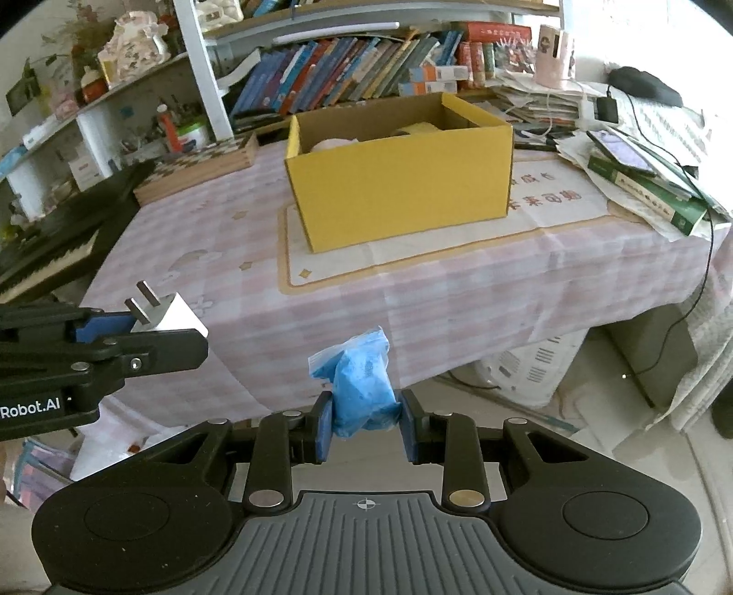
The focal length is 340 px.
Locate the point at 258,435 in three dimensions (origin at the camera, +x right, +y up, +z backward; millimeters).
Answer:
(-28, -31, -81)

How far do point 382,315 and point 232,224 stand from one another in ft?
0.919

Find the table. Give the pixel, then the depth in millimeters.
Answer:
(458, 293), 353 millimeters

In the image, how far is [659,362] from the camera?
76.1 cm

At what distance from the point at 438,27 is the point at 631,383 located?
1.278 m

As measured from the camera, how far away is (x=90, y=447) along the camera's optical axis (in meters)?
0.404

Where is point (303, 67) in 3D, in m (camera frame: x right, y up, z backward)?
(-0.165, 0.625, -0.682)

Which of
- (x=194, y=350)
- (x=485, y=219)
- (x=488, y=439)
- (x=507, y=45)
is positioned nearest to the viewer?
(x=488, y=439)

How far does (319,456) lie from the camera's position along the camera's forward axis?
0.307 feet

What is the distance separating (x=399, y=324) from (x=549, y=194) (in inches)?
11.53

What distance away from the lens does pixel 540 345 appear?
0.778 m

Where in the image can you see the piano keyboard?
[51,256]

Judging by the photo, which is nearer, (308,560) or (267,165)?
(308,560)

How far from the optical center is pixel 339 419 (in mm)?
130

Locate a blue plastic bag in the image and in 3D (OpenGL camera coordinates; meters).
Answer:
(362,389), at (-0.002, -0.029, -0.134)

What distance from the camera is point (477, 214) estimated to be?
376 mm

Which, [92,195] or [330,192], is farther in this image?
[92,195]

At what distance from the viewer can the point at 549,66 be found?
1.836 ft

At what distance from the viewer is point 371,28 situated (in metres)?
0.619

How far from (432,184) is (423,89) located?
23.26 inches
